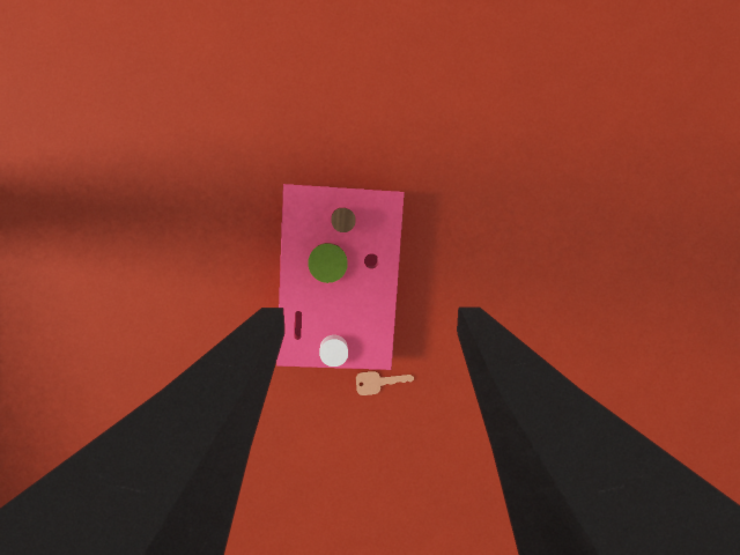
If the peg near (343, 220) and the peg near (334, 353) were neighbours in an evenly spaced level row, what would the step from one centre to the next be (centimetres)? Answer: 10.1
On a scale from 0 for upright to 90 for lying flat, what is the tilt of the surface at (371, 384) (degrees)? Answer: 90
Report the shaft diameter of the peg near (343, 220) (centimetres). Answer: 1.7
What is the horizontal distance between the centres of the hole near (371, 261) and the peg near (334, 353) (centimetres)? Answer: 7.4
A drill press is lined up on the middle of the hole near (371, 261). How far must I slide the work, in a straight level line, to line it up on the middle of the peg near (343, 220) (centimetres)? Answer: 3.9
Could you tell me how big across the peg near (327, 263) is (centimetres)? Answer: 2.9
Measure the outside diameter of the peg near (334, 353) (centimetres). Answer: 2.2
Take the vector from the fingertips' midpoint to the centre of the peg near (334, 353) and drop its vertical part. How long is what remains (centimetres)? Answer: 7.3
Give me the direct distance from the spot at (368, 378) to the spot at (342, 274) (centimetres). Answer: 10.7
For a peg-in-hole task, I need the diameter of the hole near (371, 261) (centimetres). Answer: 1.2
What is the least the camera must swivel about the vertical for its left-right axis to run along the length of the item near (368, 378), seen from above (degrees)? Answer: 5
